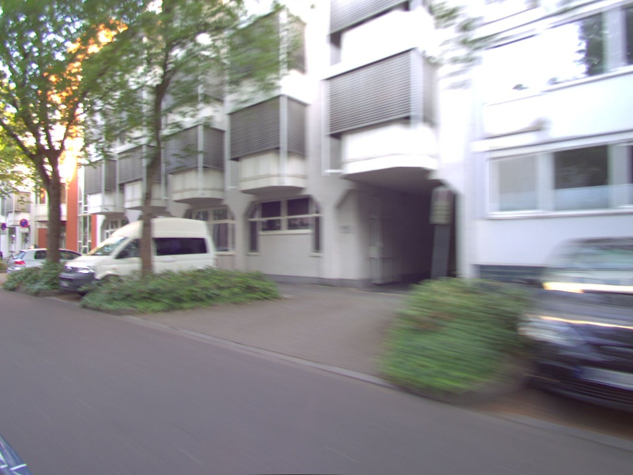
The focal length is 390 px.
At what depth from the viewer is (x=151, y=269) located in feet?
32.6

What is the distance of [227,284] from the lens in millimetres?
10352

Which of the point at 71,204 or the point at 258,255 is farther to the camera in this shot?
the point at 71,204

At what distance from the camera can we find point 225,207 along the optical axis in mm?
17258

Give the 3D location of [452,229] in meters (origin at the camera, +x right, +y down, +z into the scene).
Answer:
(6.63, -0.39, 19.56)

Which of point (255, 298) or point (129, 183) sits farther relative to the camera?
point (129, 183)

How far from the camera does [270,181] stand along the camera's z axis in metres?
13.4

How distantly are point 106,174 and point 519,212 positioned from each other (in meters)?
20.9

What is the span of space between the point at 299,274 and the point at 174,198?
6.95 metres

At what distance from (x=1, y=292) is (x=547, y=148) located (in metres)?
17.9

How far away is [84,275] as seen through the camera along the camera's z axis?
10623 millimetres

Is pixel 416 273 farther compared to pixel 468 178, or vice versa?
pixel 416 273

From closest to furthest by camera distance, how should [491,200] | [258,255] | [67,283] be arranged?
[491,200] < [67,283] < [258,255]

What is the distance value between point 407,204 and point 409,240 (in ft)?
4.61

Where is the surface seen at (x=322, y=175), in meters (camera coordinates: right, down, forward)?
(0.18, -2.05, 13.48)

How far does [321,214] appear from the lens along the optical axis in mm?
13844

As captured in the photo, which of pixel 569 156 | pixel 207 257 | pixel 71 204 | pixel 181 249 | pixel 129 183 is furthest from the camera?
pixel 71 204

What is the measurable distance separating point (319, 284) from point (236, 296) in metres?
4.40

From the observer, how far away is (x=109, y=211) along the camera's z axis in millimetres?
22238

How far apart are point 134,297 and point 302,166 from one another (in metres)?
7.20

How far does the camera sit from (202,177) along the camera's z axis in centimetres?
1638

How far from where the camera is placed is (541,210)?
30.9 ft

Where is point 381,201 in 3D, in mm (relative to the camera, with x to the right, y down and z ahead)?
(2308, -1230, 14081)
